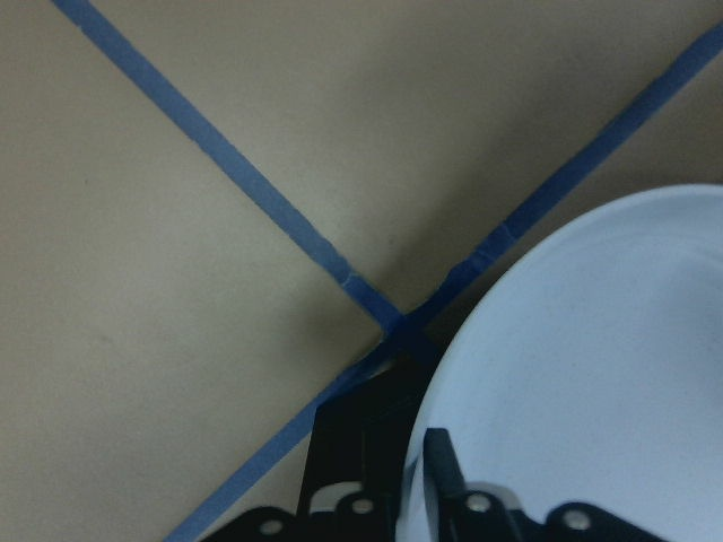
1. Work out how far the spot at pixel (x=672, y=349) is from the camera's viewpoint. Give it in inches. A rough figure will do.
8
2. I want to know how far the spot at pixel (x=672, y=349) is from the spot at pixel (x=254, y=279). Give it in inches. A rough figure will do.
7
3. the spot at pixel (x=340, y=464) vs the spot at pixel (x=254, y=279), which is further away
spot at pixel (x=254, y=279)
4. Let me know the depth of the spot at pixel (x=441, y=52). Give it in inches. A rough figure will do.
8
